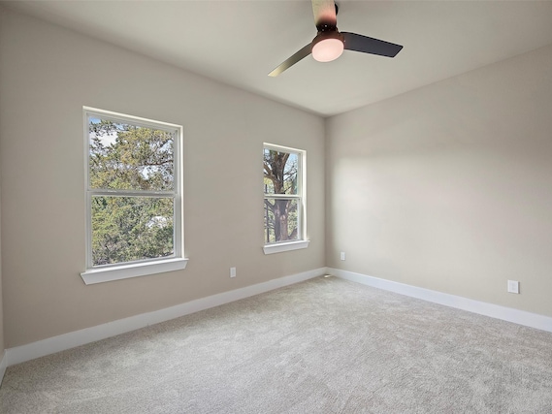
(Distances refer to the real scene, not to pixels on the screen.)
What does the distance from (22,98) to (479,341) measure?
4.24 meters

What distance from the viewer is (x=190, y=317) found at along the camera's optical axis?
289 centimetres

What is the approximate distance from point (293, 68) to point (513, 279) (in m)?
3.17

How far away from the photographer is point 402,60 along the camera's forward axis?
2.84m

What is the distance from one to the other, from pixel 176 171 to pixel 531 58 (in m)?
3.74

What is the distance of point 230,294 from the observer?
3.37 meters

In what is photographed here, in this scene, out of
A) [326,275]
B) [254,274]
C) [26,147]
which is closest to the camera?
[26,147]

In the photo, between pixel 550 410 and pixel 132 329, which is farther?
pixel 132 329

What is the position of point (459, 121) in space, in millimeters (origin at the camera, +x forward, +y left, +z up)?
(3250, -2110, 985)

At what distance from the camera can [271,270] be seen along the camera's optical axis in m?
3.87

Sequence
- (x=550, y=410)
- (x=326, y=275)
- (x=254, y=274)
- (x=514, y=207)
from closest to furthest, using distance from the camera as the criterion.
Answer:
(x=550, y=410), (x=514, y=207), (x=254, y=274), (x=326, y=275)

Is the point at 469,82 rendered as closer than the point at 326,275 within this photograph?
Yes

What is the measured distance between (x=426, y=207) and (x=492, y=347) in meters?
1.67

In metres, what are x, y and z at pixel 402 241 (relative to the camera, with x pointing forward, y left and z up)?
(3.79, -1.70, -0.47)

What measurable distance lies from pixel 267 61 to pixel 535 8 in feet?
7.07

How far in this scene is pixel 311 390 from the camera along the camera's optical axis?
5.82 ft

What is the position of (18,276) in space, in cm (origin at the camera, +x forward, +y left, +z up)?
(204, 196, -53)

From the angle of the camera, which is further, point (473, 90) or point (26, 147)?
point (473, 90)

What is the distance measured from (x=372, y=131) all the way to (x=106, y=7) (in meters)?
3.40

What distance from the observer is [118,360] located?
2.09 metres

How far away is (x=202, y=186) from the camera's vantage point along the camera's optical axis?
3129mm

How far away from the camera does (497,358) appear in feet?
7.18

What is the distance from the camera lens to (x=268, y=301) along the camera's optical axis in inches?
133
